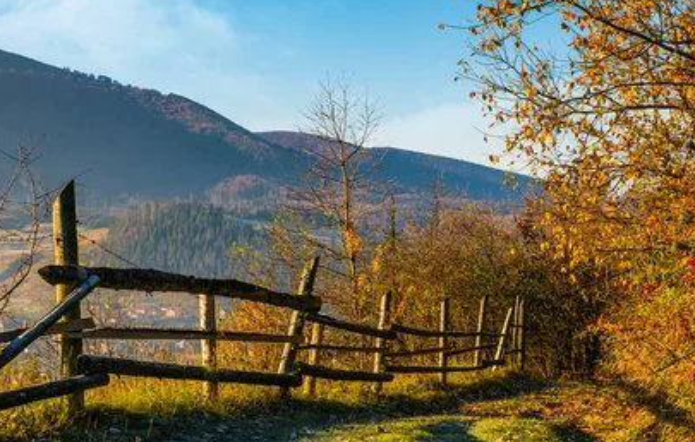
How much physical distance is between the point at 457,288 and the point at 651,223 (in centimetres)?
1293

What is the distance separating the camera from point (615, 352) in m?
10.4

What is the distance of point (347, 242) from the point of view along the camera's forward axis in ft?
65.6

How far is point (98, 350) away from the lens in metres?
10.00

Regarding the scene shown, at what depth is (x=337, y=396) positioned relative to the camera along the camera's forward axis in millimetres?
11524

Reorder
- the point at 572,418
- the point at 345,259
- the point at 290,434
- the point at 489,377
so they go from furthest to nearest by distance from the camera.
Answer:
1. the point at 345,259
2. the point at 489,377
3. the point at 572,418
4. the point at 290,434

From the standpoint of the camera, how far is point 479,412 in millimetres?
11998

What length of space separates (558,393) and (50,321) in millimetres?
11154

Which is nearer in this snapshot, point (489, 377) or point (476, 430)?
point (476, 430)

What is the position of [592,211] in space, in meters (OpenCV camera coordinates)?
(3.25, -0.13, 9.44)

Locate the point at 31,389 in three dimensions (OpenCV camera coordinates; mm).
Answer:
(-2895, 1548, 6532)

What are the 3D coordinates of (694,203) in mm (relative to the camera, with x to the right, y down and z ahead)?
(3813, -200, 7860)

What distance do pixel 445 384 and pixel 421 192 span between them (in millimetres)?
10061

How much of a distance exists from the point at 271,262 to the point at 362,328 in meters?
8.57

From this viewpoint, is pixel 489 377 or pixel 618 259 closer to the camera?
pixel 618 259

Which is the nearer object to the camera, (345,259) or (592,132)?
(592,132)

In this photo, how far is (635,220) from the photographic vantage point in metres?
9.06

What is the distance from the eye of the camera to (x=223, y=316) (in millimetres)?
16196

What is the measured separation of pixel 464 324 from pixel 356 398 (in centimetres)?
995

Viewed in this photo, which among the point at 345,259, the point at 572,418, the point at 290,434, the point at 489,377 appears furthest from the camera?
the point at 345,259

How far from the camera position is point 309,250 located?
65.3 feet

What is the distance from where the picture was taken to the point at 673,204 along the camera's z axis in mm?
8109

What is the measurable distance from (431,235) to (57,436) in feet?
52.8
